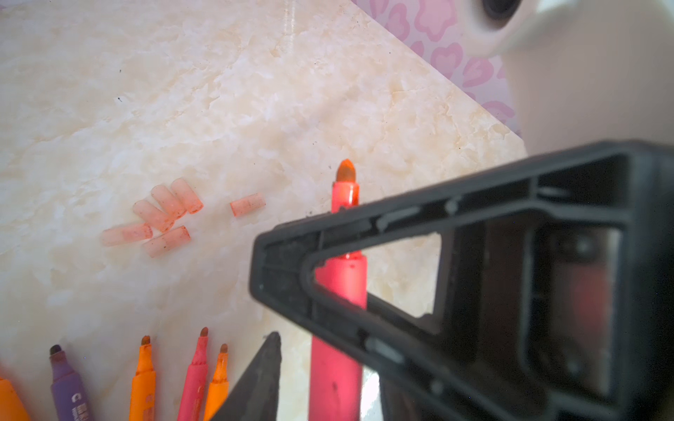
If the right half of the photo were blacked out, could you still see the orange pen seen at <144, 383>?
Yes.

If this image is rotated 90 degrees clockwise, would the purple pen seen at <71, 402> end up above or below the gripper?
Above.

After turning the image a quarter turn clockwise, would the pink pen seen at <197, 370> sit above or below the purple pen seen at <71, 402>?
Below.

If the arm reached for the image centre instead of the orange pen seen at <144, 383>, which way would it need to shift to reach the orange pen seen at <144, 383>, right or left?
Left.

